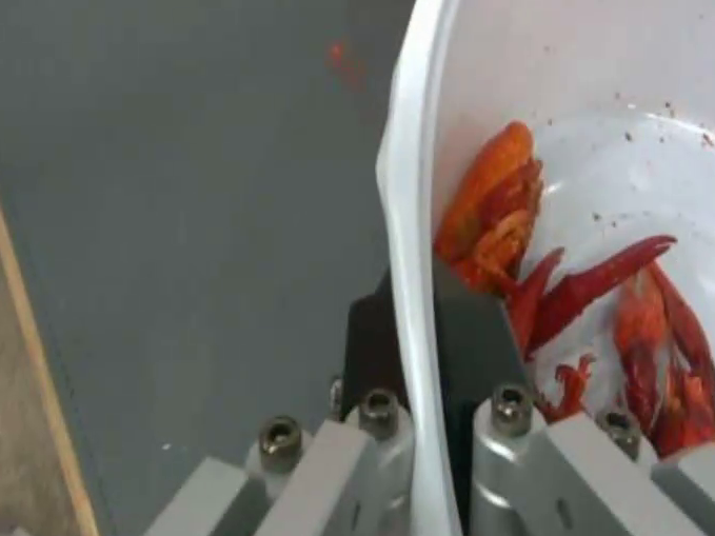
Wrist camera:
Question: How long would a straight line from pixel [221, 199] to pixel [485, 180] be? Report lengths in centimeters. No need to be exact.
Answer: Best guess: 9 cm.

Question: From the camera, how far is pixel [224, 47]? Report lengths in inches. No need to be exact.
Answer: Roughly 8 in.

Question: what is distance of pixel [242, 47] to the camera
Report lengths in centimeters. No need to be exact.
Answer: Roughly 20 cm from the viewpoint.

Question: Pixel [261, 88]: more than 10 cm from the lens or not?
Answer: yes

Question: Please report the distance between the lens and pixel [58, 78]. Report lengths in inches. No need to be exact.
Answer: About 8 in from the camera.

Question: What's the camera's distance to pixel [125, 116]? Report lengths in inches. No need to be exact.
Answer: 7 in.

